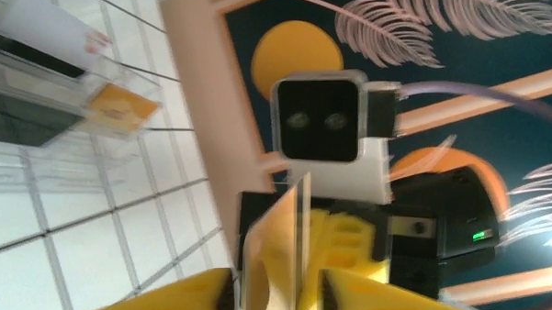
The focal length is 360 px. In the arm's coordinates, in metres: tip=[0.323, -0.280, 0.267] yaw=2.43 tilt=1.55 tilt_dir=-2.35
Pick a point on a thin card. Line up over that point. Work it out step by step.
Thin card: at (273, 280)
Going straight down, the gripper lands at: (278, 285)
Error right in the picture: about -0.010 m
Error up in the picture: about -0.006 m
Picture right, in the arm's axes = (cos(yaw), sin(yaw)) = (cos(2.43), sin(2.43)) = (-0.757, 0.653)
Picture up, in the arm's axes = (-sin(yaw), cos(yaw)) = (-0.653, -0.757)
Move = error right * picture right + error up * picture up = -0.010 * (-0.757, 0.653) + (-0.006) * (-0.653, -0.757) = (0.011, -0.002) m
Goal = tip + move = (0.323, -0.280) + (0.011, -0.002) = (0.334, -0.282) m
Distance to move = sqrt(0.011^2 + (-0.002)^2) = 0.011 m
Lined up before moving (within 0.02 m)? 0.011 < 0.02, so yes
